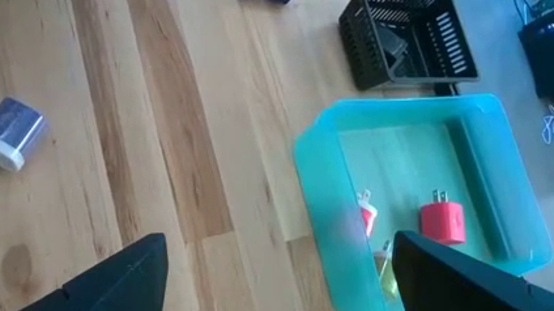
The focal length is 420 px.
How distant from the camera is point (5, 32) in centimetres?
28.2

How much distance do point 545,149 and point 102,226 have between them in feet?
8.294

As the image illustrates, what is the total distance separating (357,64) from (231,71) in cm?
14.7

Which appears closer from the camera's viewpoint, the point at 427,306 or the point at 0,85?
the point at 427,306

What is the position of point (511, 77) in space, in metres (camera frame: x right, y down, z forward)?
(1.234, -0.408, 2.330)

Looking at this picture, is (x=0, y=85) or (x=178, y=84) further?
(x=178, y=84)

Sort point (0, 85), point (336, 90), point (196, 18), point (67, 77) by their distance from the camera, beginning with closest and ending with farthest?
point (0, 85) → point (67, 77) → point (196, 18) → point (336, 90)

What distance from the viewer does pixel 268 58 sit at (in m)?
0.406

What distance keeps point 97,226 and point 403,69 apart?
37.0 cm

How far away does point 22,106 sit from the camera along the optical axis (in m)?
0.250

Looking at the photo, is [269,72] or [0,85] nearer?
[0,85]

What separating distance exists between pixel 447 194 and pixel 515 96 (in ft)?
7.003

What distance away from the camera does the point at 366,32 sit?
435mm

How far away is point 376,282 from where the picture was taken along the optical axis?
12.30 inches

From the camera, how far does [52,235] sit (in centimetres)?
26.1

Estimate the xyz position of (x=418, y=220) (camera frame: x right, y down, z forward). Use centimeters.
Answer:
(14.8, 6.8, 45.1)

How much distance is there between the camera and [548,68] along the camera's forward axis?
7.865ft

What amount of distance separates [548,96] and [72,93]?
2682mm

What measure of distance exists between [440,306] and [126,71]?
296mm

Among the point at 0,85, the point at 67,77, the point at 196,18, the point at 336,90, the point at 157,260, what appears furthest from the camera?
the point at 336,90

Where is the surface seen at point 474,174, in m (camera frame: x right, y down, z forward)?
(0.227, 0.022, 0.503)

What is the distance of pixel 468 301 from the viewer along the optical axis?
78 mm

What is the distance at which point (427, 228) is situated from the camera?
0.438 metres
